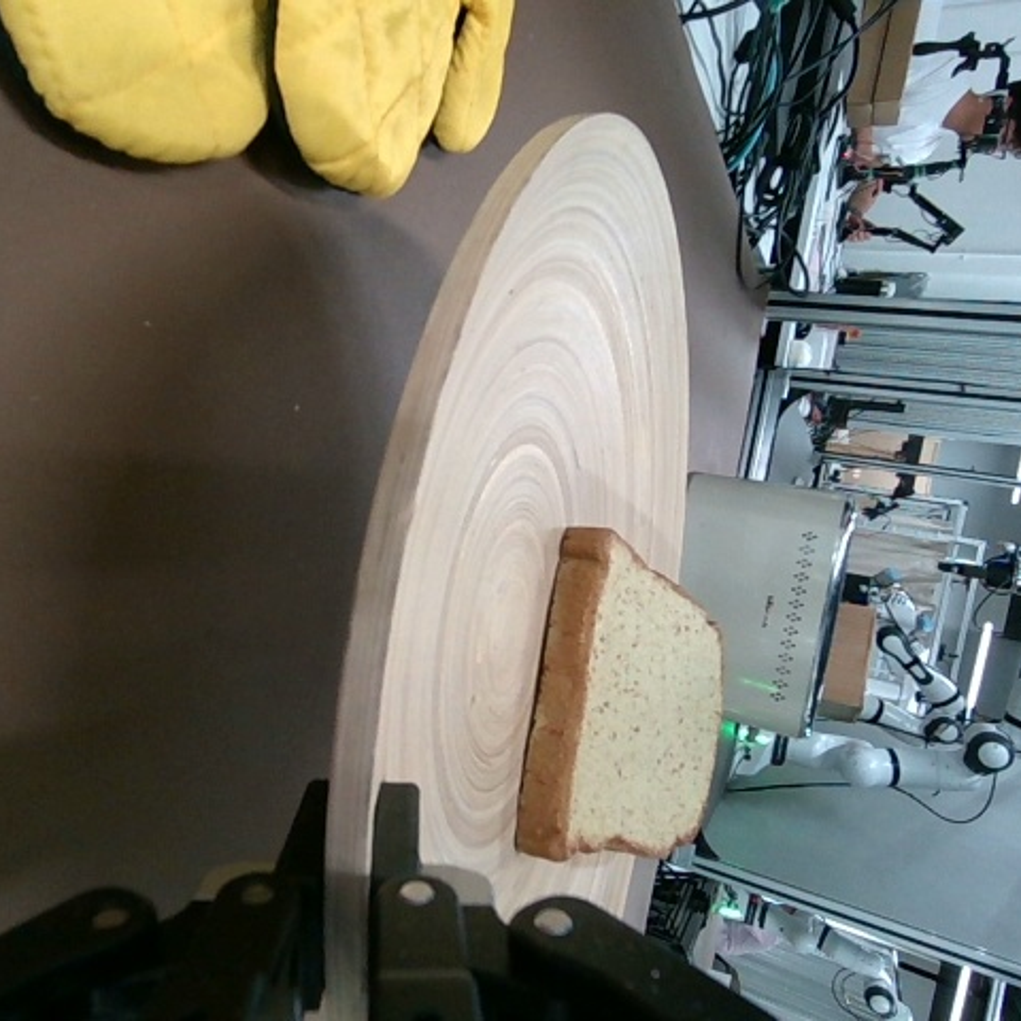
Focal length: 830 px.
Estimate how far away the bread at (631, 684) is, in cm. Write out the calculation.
True span ≈ 9.7 cm
Edge pixels: (603, 852), (652, 569)
Span in pixels = √((652 − 603)² + (852 − 569)²) = 287 px
Distance from the camera = focal length × true span ÷ span in pixels = 830 × 9.7 ÷ 287 = 28.1 cm
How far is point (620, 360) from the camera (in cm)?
26.9
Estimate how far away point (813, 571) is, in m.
0.765
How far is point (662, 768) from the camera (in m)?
0.294
